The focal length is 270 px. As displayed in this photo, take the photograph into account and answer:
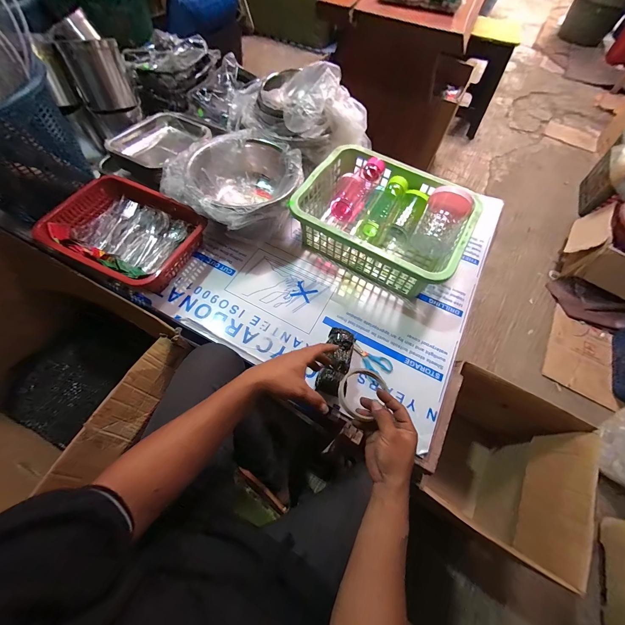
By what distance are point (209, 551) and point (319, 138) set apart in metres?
0.88

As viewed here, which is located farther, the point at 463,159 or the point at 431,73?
the point at 463,159

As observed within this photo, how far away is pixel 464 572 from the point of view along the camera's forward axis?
0.85 m

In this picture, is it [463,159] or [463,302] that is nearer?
[463,302]

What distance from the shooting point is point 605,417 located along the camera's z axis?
97.0cm

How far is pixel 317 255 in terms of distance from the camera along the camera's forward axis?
0.75 m

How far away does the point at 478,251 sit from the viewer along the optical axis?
762 millimetres

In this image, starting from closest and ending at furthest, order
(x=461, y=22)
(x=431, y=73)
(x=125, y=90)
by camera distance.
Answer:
(x=125, y=90), (x=461, y=22), (x=431, y=73)

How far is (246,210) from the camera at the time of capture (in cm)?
61.2

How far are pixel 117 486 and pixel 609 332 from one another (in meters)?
1.72

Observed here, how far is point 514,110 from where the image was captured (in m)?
1.80

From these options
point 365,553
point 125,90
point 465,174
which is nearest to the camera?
point 365,553

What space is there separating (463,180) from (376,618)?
6.050 feet

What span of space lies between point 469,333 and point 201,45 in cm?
142.9

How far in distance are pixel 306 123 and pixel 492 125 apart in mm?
1732

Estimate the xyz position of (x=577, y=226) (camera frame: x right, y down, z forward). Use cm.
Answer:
(126.6, -41.2, 128.9)

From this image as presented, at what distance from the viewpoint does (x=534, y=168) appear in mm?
1638

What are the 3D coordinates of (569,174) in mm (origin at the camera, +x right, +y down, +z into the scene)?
(1593, -855, 1673)

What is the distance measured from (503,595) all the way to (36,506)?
4.021 feet

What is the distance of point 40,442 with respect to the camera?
2.494 feet

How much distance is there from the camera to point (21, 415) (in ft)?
2.77

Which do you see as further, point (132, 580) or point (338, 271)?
point (338, 271)

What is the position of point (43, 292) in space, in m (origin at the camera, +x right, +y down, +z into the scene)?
(-0.871, -0.065, 0.873)
